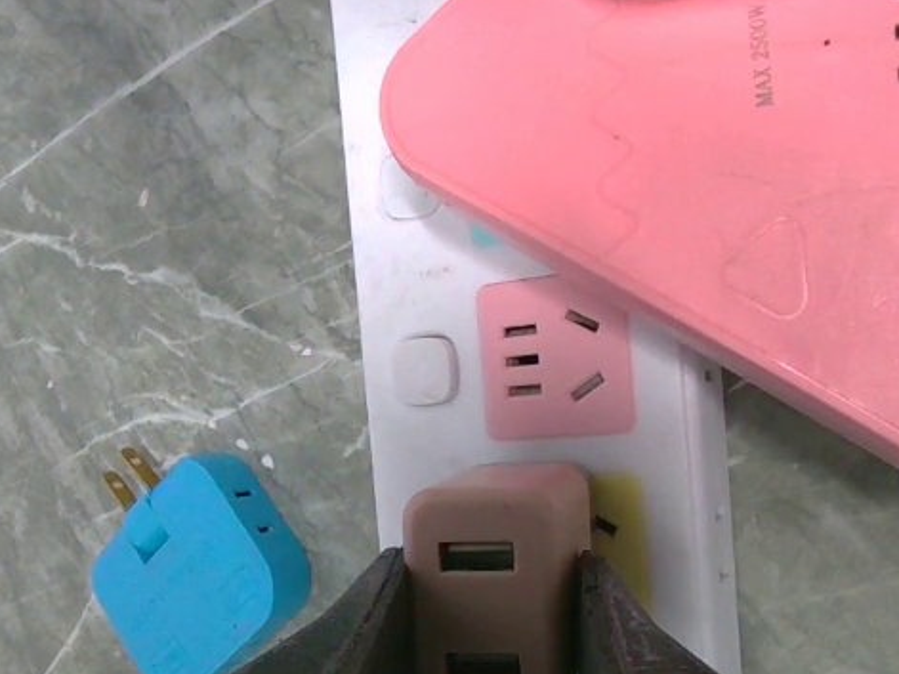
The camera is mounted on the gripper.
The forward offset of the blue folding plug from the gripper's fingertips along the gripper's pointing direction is 1.5 in.
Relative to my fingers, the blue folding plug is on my left.
